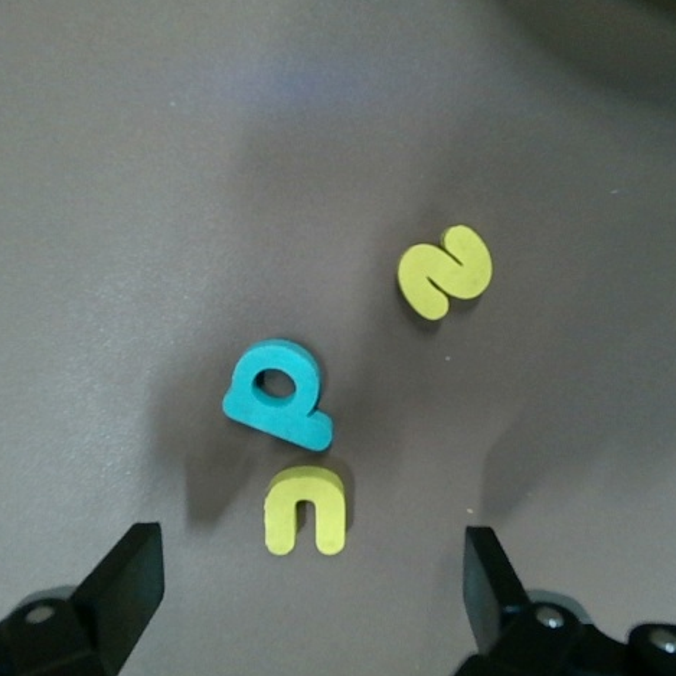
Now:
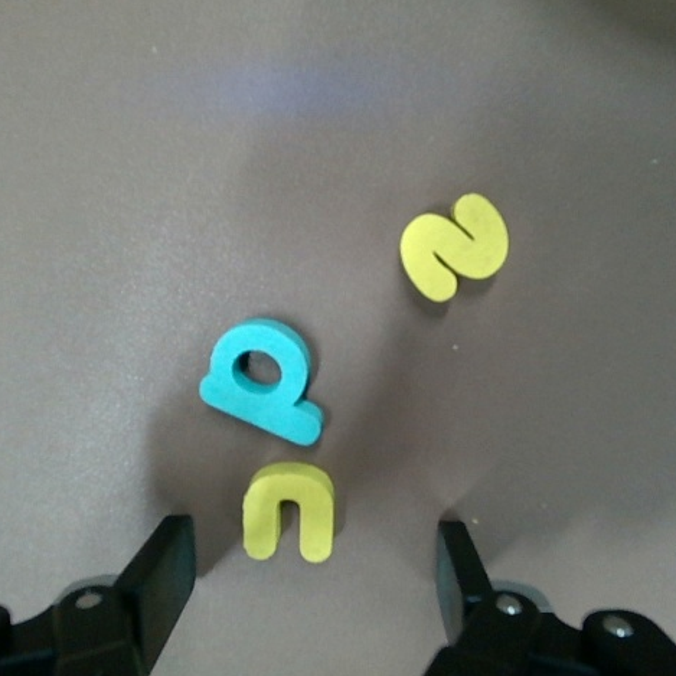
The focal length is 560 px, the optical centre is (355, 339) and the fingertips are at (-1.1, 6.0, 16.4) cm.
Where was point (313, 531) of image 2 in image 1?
[328, 527]
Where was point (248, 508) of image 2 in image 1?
[269, 508]
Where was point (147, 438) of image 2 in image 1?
[170, 446]
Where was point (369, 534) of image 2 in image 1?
[377, 526]
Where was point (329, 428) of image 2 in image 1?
[338, 434]
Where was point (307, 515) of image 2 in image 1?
[322, 513]
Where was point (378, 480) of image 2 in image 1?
[384, 478]
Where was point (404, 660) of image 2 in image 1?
[413, 638]
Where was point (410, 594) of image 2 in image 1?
[416, 579]
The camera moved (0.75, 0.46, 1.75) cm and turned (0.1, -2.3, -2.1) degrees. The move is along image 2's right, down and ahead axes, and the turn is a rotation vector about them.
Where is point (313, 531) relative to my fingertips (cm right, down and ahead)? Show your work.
In image 1: (328, 527)
Lens distortion: small
Without the rotation = (328, 527) rotated by (-0.1, 2.3, 2.1) degrees = (344, 527)
Shift in x = 344 - 313 = 31 px
Pixels from centre = 344 - 355 = -11 px
Depth = (focal length * move right - pixels from centre * move ahead) / shift = (560 * 0.75 - (-11) * 1.75) / 31 = (420 - (-19.25)) / 31 = 439.25 / 31 = 14.2 cm
Right of the camera = (x - centre x) * depth / focal length = (313 - 355) * 14.2 / 560 = -1.1 cm
Down from the camera = (y - centre y) * depth / focal length = (531 - 339) * 14.2 / 560 = 4.9 cm
Offset = (right, down, depth) - fingertips = (-1.1, 4.9, 14.2) - (-1.1, 6.0, 16.4) = (0.0, -1.1, -2.2) cm
Is that point where the fingertips would close? maybe
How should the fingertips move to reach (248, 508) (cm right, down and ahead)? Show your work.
In image 1: (269, 508)
Lens distortion: small
Without the rotation = (269, 508) rotated by (-0.1, 2.3, 2.1) degrees = (286, 505)
Shift in x = 286 - 248 = 38 px
Pixels from centre = 286 - 355 = -69 px
Depth = (focal length * move right - pixels from centre * move ahead) / shift = (560 * 0.75 - (-69) * 1.75) / 38 = (420 - (-120.75)) / 38 = 540.75 / 38 = 14.2 cm
Right of the camera = (x - centre x) * depth / focal length = (248 - 355) * 14.2 / 560 = -2.7 cm
Down from the camera = (y - centre y) * depth / focal length = (508 - 339) * 14.2 / 560 = 4.3 cm
Offset = (right, down, depth) - fingertips = (-2.7, 4.3, 14.2) - (-1.1, 6.0, 16.4) = (-1.6, -1.7, -2.2) cm
Is that point where the fingertips would close? no
